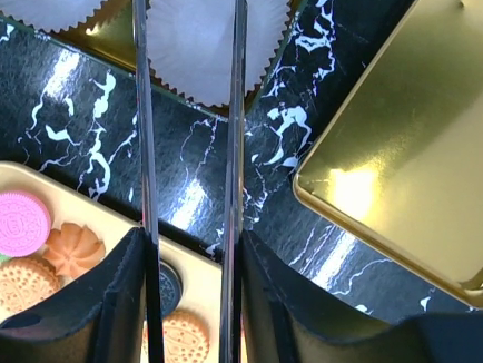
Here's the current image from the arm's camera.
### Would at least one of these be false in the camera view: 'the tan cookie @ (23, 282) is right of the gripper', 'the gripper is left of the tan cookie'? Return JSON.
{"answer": "yes"}

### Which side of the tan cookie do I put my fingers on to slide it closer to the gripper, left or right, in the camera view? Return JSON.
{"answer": "left"}

